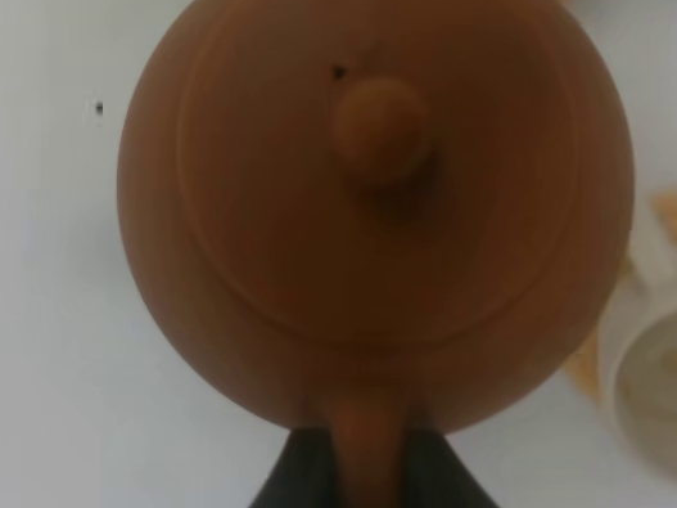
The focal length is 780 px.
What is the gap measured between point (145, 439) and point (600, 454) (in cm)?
15.2

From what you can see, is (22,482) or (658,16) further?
(22,482)

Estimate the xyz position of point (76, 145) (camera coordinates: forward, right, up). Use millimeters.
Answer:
(239, -79, 33)

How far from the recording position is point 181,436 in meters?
0.28

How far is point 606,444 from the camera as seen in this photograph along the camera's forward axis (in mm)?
232

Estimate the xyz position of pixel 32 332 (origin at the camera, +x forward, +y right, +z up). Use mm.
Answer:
(272, -105, -27)

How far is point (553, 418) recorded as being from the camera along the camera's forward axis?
234mm

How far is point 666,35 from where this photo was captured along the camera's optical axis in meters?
0.19

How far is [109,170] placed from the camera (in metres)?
0.24

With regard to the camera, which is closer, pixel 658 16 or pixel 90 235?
pixel 658 16

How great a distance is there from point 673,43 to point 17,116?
0.610 feet

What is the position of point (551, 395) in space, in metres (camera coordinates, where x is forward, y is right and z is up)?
(0.231, 0.063, -0.042)

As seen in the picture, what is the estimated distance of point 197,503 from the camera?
281 mm

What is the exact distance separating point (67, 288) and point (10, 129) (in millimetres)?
54

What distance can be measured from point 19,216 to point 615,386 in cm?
18.8

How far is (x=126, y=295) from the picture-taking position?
10.18 inches

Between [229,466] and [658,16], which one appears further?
[229,466]

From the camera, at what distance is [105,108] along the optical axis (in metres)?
0.23

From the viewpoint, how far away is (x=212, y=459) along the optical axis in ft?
0.90

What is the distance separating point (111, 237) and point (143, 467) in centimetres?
8.7
